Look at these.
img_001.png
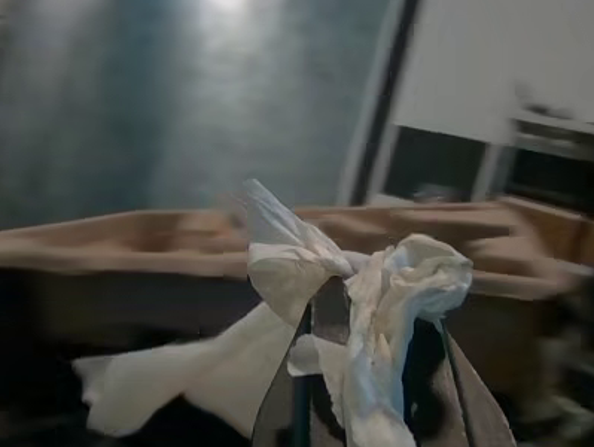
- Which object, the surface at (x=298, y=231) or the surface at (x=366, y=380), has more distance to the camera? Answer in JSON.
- {"answer": "surface at (x=298, y=231)"}
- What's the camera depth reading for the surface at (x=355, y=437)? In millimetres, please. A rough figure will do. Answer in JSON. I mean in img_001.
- {"answer_mm": 70}
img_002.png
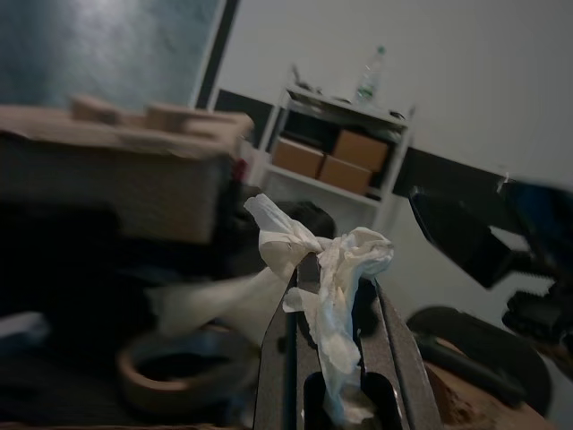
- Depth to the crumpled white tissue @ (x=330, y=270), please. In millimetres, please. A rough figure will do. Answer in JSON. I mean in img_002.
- {"answer_mm": 83}
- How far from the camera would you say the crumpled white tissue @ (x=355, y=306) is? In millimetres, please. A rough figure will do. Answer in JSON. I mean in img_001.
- {"answer_mm": 85}
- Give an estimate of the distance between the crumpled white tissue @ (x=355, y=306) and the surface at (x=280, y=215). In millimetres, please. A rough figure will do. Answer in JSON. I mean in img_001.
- {"answer_mm": 35}
